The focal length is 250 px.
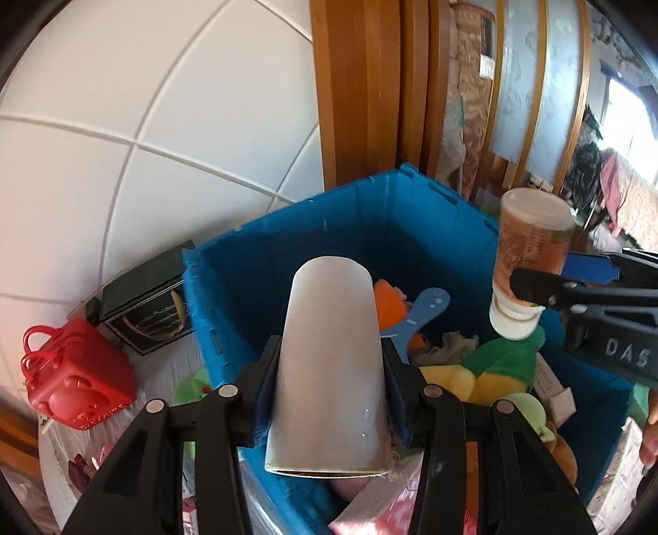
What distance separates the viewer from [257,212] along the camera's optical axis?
2.211ft

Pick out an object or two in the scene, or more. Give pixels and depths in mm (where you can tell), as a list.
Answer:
- dark box [148,300]: 428 mm
- red toy bag [74,378]
- plain white bottle [329,362]: 89 mm
- blue crate [370,222]: 459 mm
- blue paddle [423,312]: 347 mm

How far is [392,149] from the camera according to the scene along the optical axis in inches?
25.54

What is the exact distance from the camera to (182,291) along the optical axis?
46.2 cm

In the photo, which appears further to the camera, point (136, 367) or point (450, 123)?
point (450, 123)

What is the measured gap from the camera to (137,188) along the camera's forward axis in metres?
0.41

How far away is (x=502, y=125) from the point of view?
0.86 m

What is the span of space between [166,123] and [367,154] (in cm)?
52.7

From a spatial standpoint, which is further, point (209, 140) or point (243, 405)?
point (209, 140)

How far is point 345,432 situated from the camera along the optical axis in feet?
0.23

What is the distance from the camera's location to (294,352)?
0.10 metres

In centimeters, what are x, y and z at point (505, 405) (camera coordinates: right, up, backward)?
(6.0, -4.3, -6.2)

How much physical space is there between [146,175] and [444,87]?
2.975 ft

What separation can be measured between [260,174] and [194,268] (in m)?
0.42

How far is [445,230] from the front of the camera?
0.39m

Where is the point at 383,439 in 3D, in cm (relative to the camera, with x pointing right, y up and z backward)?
(2.0, -5.7, -7.5)

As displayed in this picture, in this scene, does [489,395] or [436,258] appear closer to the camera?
[489,395]

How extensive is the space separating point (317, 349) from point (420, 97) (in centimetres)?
78.4
